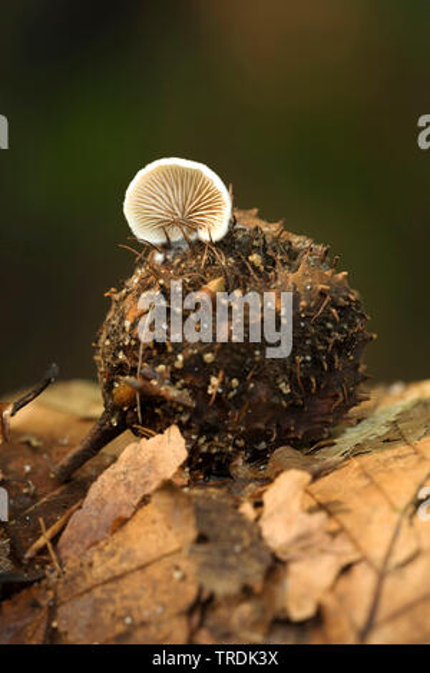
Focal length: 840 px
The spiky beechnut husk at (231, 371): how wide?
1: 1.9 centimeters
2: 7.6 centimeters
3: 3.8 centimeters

1: 1.9 centimeters

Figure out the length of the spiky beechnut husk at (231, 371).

2.9 centimeters

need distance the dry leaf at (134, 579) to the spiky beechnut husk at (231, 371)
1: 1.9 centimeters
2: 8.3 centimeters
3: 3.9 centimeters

1: 1.9 centimeters

